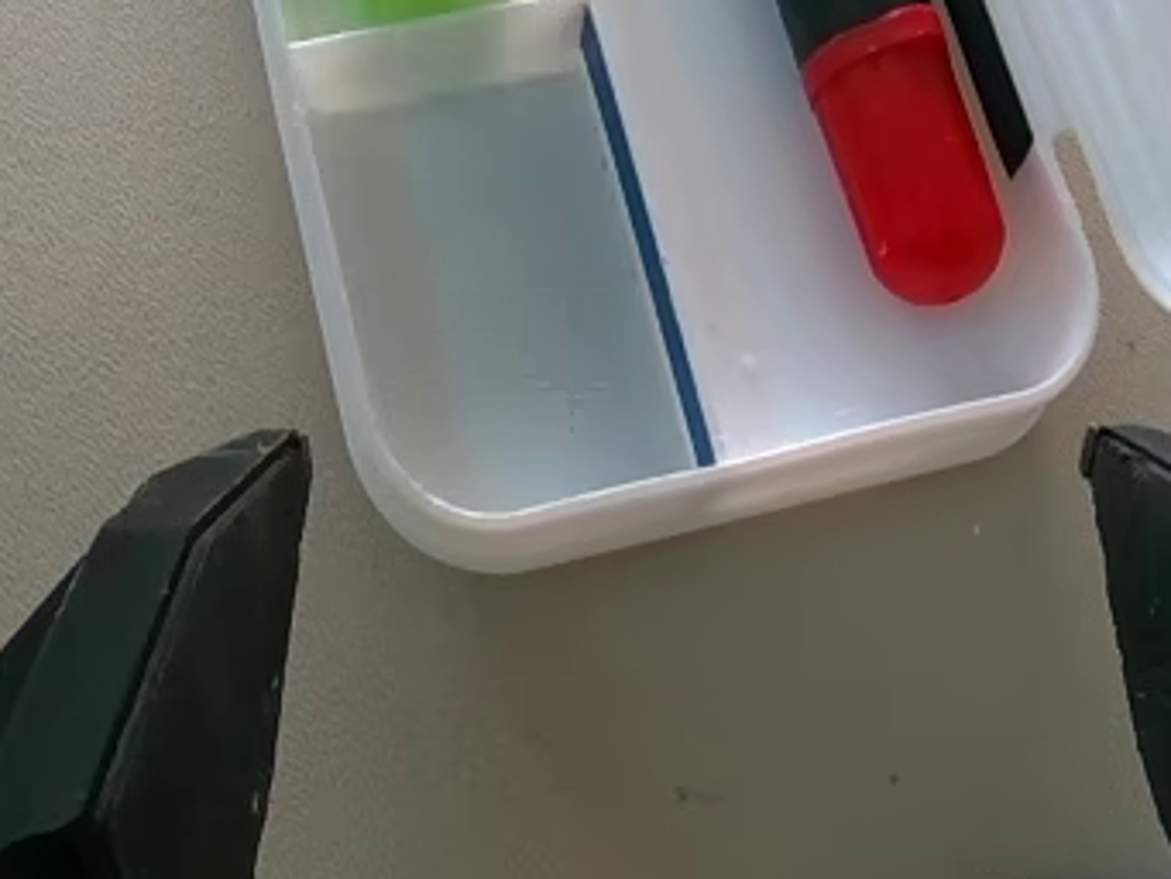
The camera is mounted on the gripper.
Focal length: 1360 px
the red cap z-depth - 6in
